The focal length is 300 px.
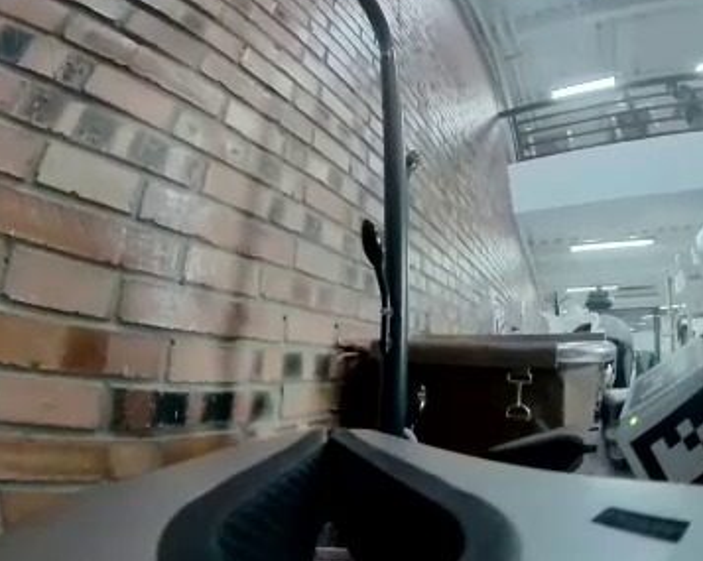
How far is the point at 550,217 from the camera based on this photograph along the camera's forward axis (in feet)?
11.116

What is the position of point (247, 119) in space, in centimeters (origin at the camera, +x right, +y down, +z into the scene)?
(-16.5, -26.1, 42.8)

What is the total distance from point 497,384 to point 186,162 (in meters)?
0.504

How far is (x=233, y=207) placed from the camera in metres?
0.403

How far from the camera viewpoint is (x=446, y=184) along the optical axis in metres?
1.203

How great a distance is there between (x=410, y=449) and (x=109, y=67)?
482 mm

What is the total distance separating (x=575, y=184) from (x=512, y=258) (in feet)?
4.631

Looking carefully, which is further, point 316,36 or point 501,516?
point 316,36

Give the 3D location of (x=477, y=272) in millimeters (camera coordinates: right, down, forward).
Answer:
(663, -42, 1510)

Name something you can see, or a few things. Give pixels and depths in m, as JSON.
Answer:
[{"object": "pole", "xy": [392, 235], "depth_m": 0.292}]

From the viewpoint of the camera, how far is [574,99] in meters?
3.425

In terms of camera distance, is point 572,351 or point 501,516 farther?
point 572,351

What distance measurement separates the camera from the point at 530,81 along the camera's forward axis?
414.0 centimetres

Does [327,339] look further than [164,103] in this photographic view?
Yes

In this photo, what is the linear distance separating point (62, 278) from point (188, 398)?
0.203 m

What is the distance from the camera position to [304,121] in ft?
1.752

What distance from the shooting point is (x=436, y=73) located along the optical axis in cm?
133.0

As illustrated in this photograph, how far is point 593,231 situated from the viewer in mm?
3769
